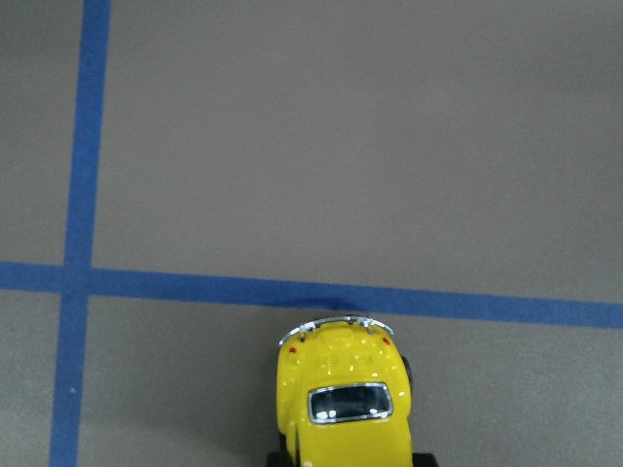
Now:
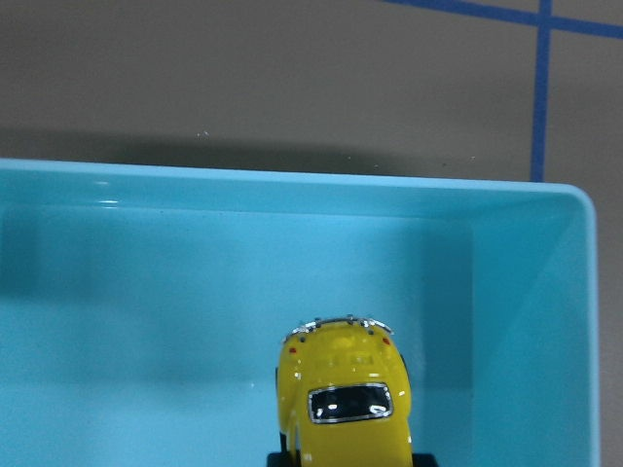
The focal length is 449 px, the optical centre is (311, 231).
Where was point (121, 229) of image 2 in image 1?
out of view
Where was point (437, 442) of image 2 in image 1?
out of view
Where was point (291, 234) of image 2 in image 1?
out of view
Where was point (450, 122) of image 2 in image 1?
out of view
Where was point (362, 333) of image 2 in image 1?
moved
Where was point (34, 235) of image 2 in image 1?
out of view
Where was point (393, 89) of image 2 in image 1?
out of view
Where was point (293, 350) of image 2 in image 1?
moved
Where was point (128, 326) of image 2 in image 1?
out of view
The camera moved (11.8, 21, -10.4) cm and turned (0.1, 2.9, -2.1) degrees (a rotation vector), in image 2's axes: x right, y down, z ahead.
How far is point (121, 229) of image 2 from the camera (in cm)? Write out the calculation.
In image 1: out of view, so can't triangulate
Depth ≈ 27.1 cm
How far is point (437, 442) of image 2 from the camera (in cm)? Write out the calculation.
In image 1: out of view, so can't triangulate
Depth ≈ 28.5 cm
